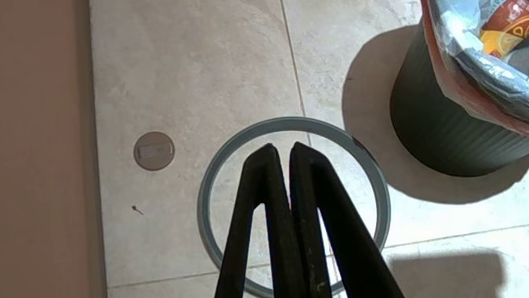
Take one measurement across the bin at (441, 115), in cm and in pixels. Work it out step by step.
True size ≈ 17.8 cm
Edge pixels: (397, 75), (502, 169)
Apparent size = √((502 - 397)² + (169 - 75)²) = 141 px
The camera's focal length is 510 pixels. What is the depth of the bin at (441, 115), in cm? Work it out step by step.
Distance from the camera = focal length · true size / apparent size = 510 · 17.8 / 141 = 64.4 cm
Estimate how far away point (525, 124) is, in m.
0.44
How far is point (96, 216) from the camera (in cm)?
66.7
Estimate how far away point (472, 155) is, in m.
0.62
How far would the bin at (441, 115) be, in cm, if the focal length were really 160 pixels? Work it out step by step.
Distance from the camera = focal length · true size / apparent size = 160 · 17.8 / 141 = 20.2 cm
